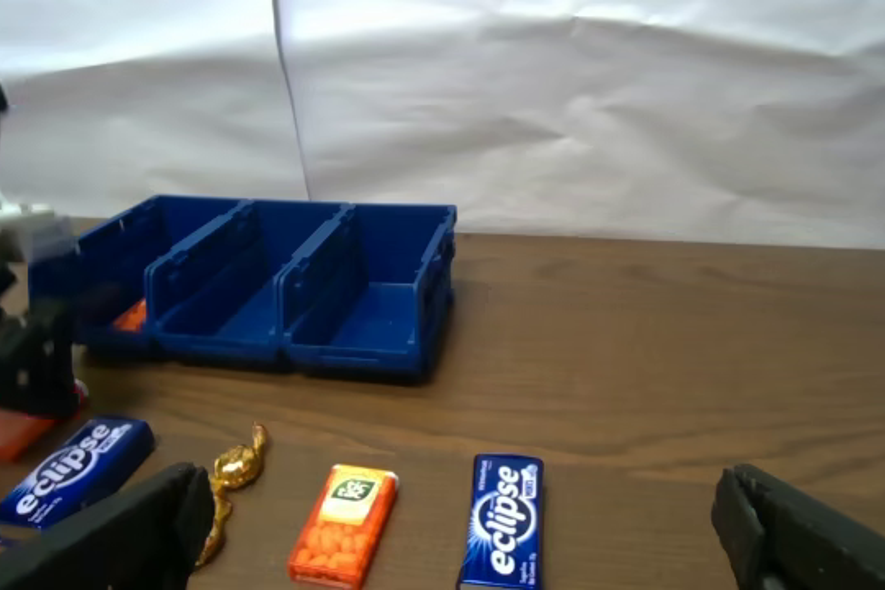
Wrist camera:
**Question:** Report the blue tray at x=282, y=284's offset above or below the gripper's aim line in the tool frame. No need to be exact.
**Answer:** Down: 0.09 metres

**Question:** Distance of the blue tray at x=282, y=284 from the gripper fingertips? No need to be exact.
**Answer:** 0.30 metres

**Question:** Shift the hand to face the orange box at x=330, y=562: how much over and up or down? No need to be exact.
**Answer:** Left: 0.07 metres, down: 0.16 metres

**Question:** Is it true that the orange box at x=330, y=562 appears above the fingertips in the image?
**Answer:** Nope

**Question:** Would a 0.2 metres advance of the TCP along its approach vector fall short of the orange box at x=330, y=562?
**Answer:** Nope

